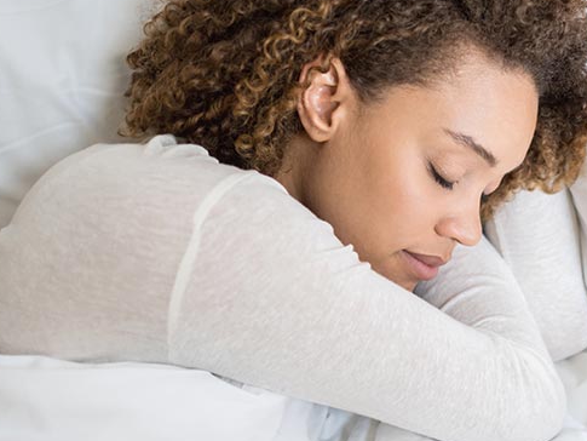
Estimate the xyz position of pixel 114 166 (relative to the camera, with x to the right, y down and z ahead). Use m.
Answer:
(-0.17, -0.05, 0.91)

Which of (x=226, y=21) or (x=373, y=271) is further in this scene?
(x=226, y=21)

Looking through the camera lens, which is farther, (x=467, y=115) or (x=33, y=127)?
(x=33, y=127)

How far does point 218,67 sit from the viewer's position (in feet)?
3.56

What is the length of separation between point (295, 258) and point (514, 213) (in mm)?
460

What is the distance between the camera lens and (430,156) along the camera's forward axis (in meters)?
0.99

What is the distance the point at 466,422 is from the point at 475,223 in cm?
22

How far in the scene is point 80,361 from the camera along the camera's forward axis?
0.92 metres

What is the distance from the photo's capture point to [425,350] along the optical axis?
0.89 metres

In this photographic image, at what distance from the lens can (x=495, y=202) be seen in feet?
3.99

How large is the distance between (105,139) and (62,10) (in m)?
0.17

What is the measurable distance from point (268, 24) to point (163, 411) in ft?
1.44

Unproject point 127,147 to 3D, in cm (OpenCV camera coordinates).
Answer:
(-17, -7, 97)

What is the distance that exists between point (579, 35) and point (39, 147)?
657 millimetres

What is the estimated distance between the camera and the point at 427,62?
3.28 ft

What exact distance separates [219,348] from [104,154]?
0.74 ft

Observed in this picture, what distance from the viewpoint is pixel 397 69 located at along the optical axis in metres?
1.00

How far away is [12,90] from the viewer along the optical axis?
1.15 metres

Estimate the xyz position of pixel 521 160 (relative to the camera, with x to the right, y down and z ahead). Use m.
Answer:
(0.25, -0.07, 1.05)

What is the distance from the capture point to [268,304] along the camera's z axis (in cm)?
84
